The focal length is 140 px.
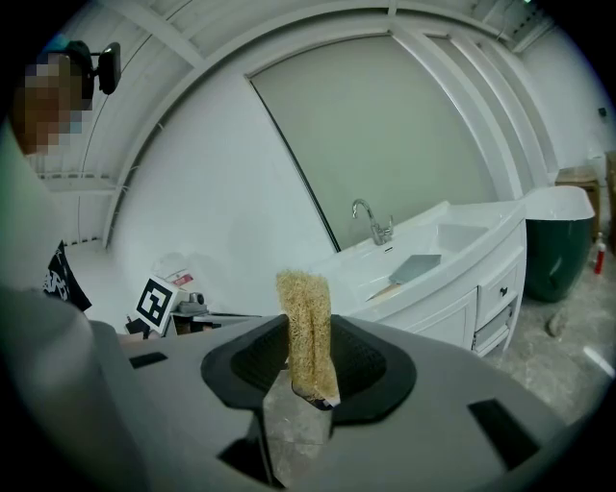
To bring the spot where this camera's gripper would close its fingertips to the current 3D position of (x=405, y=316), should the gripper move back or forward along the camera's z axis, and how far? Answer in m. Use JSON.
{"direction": "forward", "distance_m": 0.213}

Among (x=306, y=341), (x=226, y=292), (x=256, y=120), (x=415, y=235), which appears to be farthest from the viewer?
(x=226, y=292)

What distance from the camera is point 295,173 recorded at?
0.78 metres

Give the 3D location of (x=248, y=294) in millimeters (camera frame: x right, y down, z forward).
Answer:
(-434, 356, 980)

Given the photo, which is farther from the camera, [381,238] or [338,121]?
[338,121]

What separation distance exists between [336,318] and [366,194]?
0.94m

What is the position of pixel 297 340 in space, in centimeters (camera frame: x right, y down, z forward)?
(-0.8, 7.3, 10.0)

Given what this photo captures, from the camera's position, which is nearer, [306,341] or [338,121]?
[306,341]

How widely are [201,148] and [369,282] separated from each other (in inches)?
58.16

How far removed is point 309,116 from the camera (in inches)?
33.39

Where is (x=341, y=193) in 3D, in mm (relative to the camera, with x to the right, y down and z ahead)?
(213, -341, 907)

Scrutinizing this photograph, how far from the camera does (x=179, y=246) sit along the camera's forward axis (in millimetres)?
1022

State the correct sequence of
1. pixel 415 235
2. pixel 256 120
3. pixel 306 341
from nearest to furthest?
1. pixel 306 341
2. pixel 415 235
3. pixel 256 120

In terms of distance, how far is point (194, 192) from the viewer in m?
0.92

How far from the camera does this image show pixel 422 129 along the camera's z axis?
2.387 feet

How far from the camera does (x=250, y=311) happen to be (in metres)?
1.01

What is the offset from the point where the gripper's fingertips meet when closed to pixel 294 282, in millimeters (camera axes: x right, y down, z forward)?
(-4, -25, 4)

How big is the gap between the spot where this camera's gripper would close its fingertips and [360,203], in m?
0.65

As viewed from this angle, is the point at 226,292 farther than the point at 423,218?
Yes

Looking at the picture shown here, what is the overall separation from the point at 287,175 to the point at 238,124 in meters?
0.57

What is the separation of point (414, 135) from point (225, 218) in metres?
1.46

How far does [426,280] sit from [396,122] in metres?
1.12

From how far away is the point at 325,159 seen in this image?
88.6 centimetres

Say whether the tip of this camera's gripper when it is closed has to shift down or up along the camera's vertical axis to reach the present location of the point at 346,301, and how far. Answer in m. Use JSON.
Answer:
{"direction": "down", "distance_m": 0.185}

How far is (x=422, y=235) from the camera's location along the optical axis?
624 mm

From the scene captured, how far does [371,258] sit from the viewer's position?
0.68m

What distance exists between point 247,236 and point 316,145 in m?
0.77
